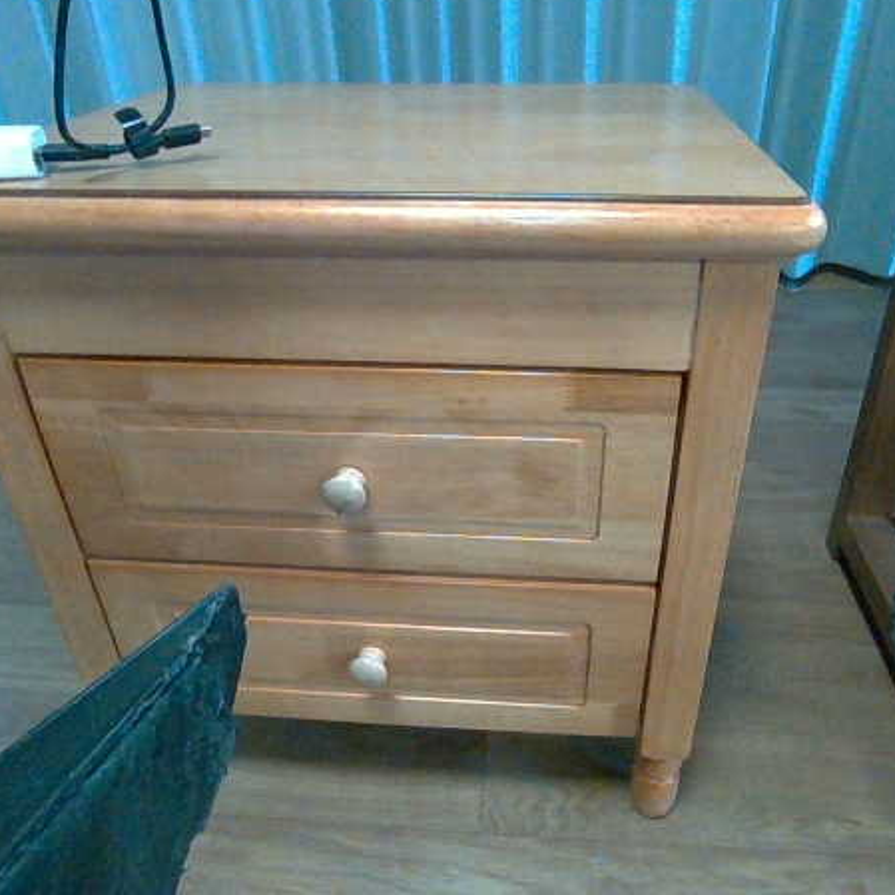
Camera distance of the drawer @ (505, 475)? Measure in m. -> 0.458 m
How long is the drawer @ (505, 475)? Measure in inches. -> 14.5 in
